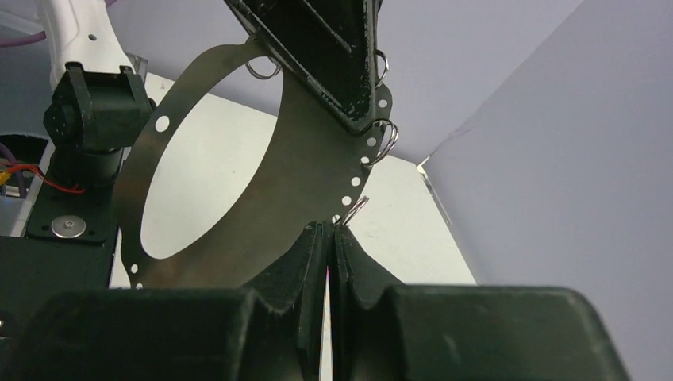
which one is more distant the spot at pixel (x=206, y=211) or the spot at pixel (x=559, y=43)
Answer in JSON.
=> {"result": "spot at pixel (x=559, y=43)"}
What depth does the camera see the spot at pixel (x=42, y=106) at in cm? Answer in JSON.
=> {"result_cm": 44.7}
what is distance of the spot at pixel (x=449, y=115) to the camera
Measure in cm. Answer in JSON.
=> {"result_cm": 90.2}
Estimate how far from the lens the spot at pixel (x=555, y=198) is. Measure in cm. Answer in JSON.
=> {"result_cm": 70.7}
